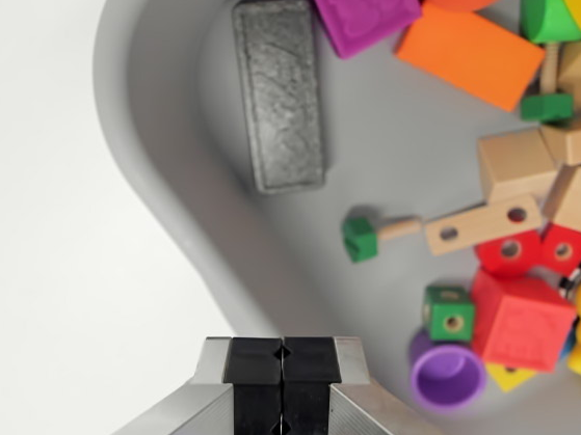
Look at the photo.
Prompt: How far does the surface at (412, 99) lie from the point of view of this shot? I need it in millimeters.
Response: 380

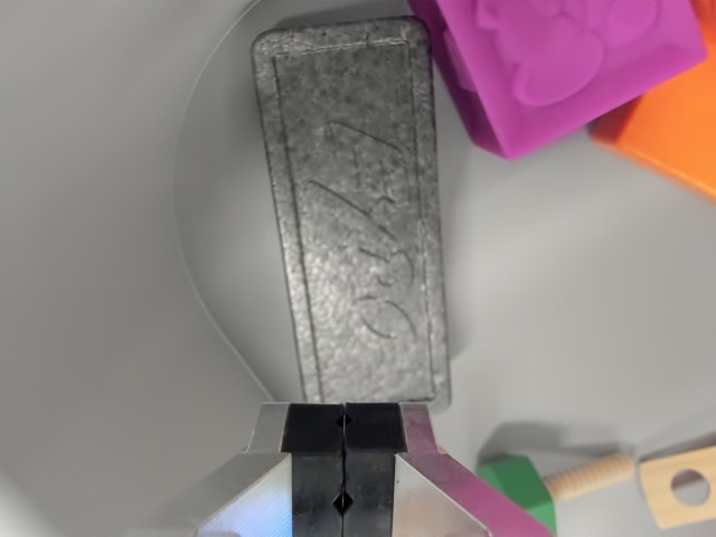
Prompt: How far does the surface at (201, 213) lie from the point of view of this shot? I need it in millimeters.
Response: 194

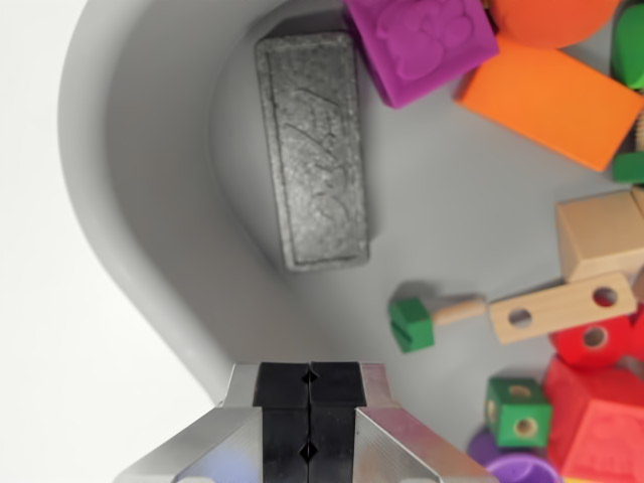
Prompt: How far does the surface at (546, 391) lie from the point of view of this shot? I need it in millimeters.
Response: 341

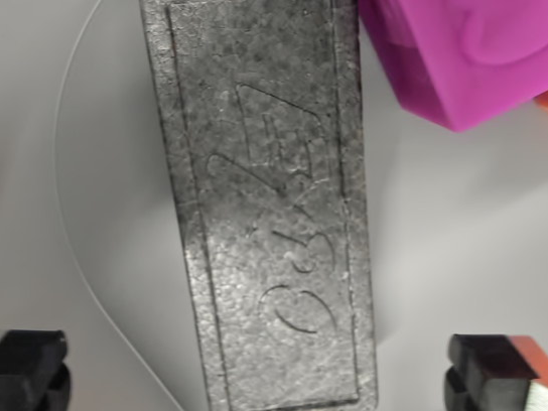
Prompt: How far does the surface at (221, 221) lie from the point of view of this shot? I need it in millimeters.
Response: 137

